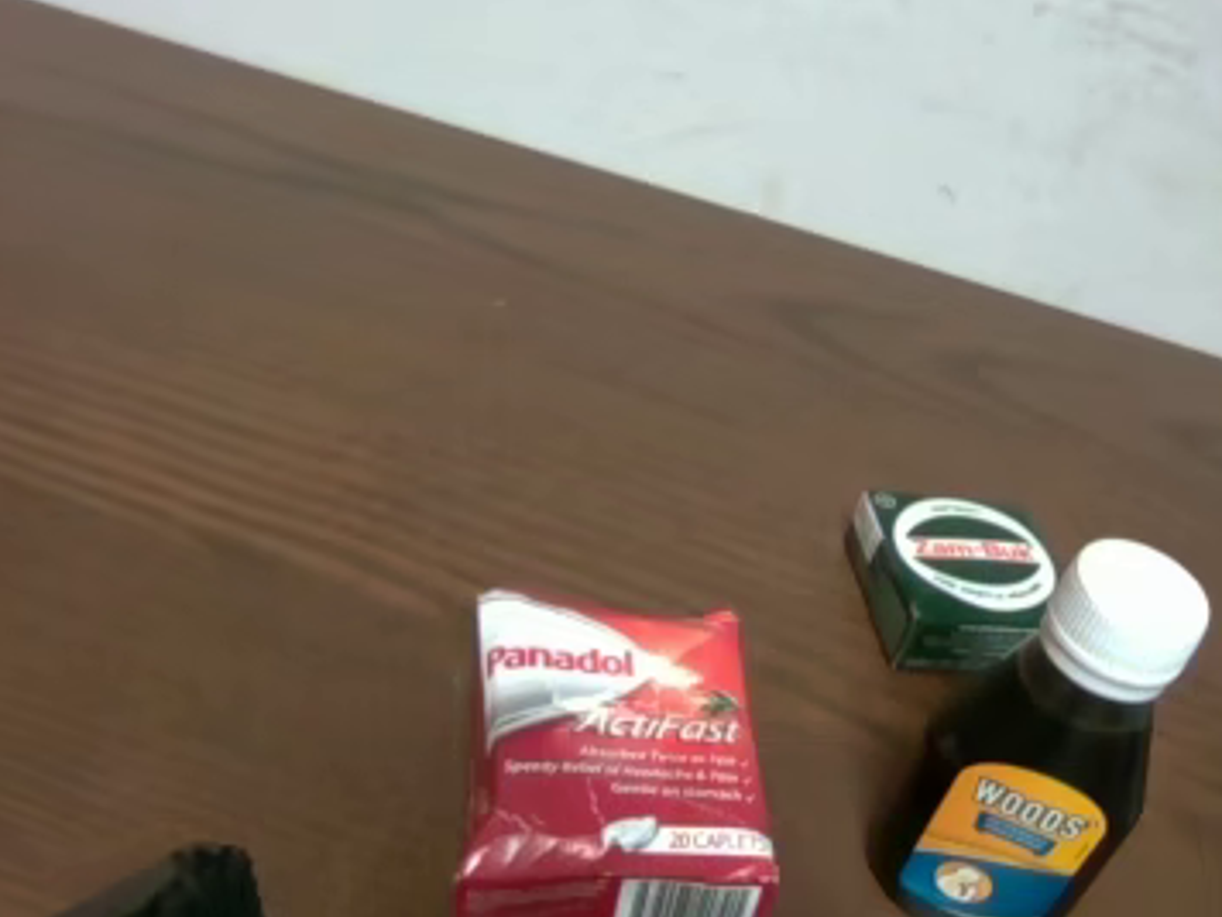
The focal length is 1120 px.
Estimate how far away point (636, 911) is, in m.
0.25
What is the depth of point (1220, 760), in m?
0.36
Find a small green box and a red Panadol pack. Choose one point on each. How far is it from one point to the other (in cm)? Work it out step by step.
Small green box: pixel (952, 561), depth ≈ 36.1 cm
Red Panadol pack: pixel (616, 860), depth ≈ 23.8 cm
Gap across the image ≈ 10.9 cm
Depth gap = 36.1 − 23.8 = 12.3 cm
Total distance = √(gap across the image² + depth gap²) = √(10.9² + 12.3²) = 16.4 cm
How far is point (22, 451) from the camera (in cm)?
33.8
